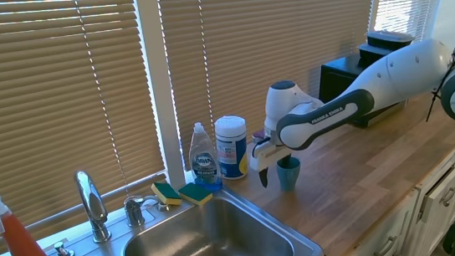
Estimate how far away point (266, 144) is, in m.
0.993
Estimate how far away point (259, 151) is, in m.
0.971
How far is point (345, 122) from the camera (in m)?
0.781
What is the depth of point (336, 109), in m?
0.771
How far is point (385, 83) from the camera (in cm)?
73.2
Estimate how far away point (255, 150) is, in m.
0.971
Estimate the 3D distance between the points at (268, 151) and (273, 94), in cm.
17.4
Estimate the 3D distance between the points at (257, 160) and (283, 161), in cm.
16.0
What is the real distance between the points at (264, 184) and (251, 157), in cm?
13.2
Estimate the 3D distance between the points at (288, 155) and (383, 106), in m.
0.397
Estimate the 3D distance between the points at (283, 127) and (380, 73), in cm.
25.8
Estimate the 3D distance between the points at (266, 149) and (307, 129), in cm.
19.5
